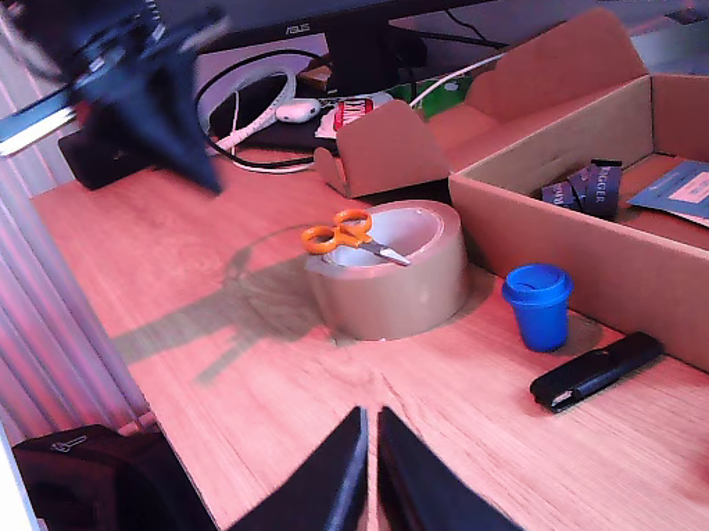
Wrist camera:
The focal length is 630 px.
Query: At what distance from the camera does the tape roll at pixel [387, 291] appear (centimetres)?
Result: 38.5cm.
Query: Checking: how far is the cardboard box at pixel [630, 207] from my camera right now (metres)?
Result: 0.462m.
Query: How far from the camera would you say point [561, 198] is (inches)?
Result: 17.7in.
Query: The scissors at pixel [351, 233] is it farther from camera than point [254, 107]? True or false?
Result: False.
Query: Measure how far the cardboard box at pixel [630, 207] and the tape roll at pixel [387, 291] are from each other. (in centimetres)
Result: 20.5cm.
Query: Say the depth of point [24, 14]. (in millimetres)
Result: 360mm.
